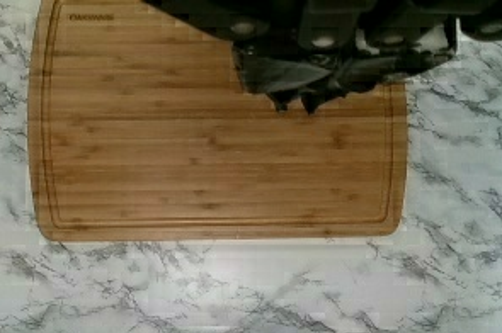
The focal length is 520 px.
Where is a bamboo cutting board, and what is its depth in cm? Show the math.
Pixel: (218, 160)
Endpoints: (29, 120), (405, 120)
Span in the image = 405 − 29 = 376 px
Real span ≈ 42.0 cm
Depth = focal length × real span ÷ span in the image = 520 × 42.0 ÷ 376 = 58.1 cm
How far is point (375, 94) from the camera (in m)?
0.59
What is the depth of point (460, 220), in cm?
60.0
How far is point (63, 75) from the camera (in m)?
0.59
